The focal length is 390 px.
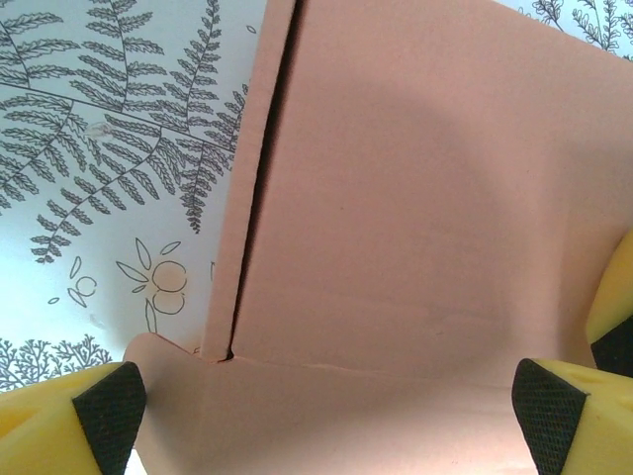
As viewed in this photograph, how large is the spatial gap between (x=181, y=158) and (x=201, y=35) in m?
0.039

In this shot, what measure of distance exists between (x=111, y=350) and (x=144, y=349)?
0.016m

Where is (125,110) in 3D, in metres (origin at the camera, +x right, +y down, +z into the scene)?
(-0.059, -0.039, 0.116)

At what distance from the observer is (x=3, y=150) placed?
0.359 feet

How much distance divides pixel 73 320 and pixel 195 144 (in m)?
0.066

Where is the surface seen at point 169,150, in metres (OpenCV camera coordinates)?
(-0.047, -0.027, 0.121)

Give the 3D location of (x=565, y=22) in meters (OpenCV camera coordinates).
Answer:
(0.099, -0.087, 0.153)

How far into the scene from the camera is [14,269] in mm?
113

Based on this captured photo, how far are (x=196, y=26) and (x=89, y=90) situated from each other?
0.038 metres

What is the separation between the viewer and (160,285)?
0.123m

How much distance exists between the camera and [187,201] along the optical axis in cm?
12.3

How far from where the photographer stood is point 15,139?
0.361 ft

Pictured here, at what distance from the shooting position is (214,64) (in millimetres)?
122

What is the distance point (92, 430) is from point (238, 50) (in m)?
0.111

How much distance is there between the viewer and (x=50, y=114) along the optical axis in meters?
0.112

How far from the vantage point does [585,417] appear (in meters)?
0.070

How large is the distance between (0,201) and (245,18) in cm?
9.2

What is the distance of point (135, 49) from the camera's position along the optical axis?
0.116 m
